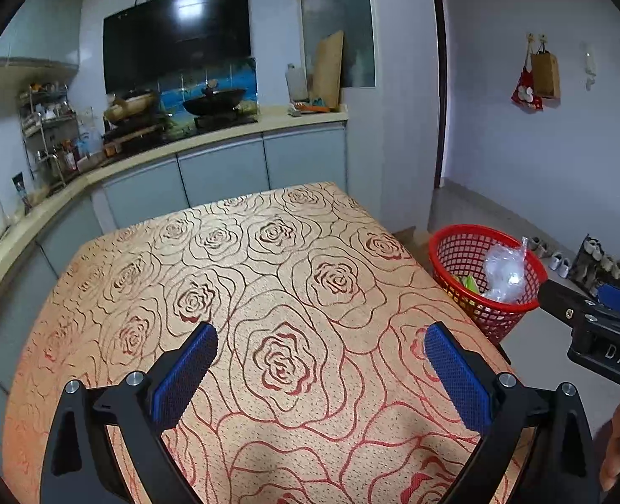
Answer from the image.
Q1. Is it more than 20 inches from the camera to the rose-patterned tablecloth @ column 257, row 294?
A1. No.

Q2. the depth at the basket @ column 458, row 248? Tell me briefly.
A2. Estimated at 16.0 inches.

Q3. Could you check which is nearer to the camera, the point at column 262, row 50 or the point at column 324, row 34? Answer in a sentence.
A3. The point at column 324, row 34 is closest.

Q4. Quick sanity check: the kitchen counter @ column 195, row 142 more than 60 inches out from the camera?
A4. No.

